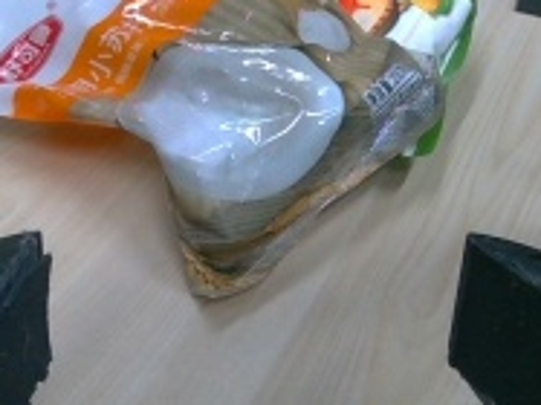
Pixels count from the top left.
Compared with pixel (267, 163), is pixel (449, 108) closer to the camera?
no
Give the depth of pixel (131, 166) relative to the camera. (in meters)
0.274
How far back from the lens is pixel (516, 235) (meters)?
0.265
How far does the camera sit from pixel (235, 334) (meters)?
0.215
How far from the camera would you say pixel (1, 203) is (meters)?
0.249
